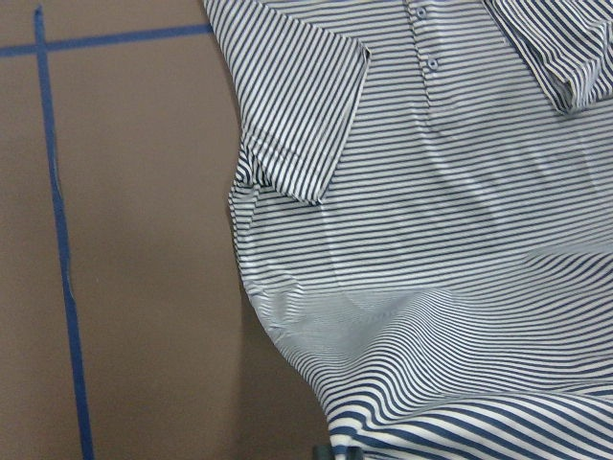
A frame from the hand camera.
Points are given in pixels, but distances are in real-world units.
How far is the point at (519, 148) away from the point at (206, 349)?
Approx. 36.2 cm
Distance, the point at (408, 183) to the point at (197, 109)?
Approx. 21.7 cm
Give me the range from the camera to the point at (552, 151).
Approx. 44.4 cm
Using depth, how far is the point at (388, 139) from the point at (552, 151)?
Approx. 16.6 cm
From where this photo was taken, how far away is the point at (519, 148)?
Approx. 44.2 cm
From the camera, how far is the point at (388, 139)?
Approx. 43.3 cm
the depth at the point at (408, 183)?
Approx. 42.9 cm
